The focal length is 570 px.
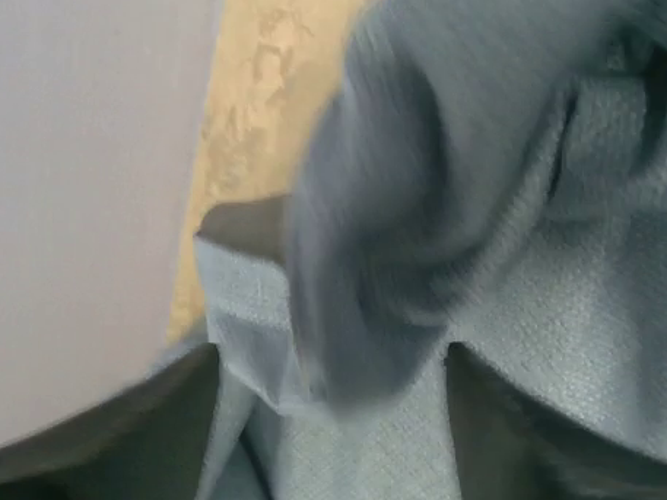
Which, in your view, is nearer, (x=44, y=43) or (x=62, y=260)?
(x=44, y=43)

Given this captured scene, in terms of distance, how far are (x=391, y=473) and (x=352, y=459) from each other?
0.018m

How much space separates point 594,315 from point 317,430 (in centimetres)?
12.4

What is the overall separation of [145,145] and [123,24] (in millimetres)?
80

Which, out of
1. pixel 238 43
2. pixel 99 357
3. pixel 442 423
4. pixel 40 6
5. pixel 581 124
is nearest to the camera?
pixel 581 124

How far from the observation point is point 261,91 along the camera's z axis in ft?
1.175

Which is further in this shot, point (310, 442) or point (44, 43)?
point (44, 43)

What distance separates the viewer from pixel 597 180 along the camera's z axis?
152 millimetres

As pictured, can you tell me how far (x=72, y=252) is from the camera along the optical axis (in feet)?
1.253

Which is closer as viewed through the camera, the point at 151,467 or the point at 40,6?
the point at 151,467

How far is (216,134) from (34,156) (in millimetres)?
114

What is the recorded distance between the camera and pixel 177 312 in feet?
1.569

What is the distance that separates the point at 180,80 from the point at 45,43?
3.43 inches

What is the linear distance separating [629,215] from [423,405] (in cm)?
9.9

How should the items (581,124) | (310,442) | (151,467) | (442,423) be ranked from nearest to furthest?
(151,467), (581,124), (442,423), (310,442)

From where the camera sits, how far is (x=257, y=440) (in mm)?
263

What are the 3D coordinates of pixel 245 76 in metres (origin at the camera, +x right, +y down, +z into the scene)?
(-0.055, -0.110, 0.364)

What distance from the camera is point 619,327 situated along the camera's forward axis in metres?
0.157

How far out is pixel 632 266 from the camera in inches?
5.99

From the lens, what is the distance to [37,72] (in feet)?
1.004

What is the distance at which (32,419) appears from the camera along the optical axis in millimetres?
433

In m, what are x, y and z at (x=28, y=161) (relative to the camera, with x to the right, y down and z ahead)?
(-0.172, -0.050, 0.328)

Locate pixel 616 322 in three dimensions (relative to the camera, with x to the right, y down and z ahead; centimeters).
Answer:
(8.1, 2.1, 15.8)
